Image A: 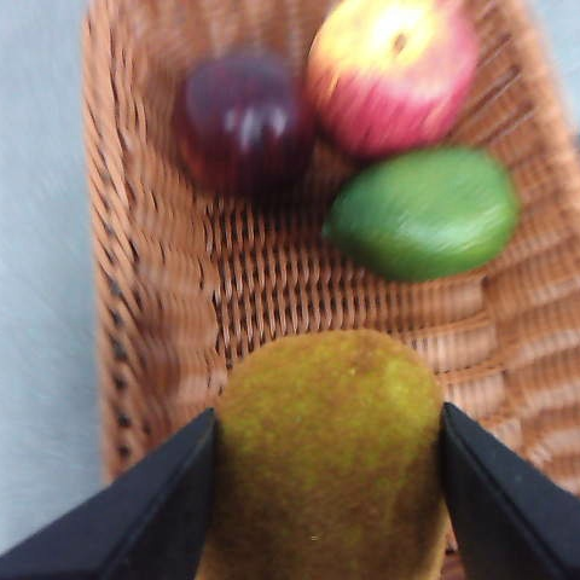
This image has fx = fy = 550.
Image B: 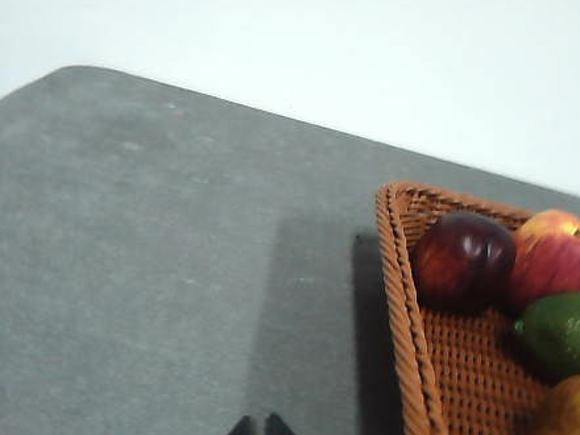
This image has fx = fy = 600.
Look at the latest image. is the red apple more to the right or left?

right

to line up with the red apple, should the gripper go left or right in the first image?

right

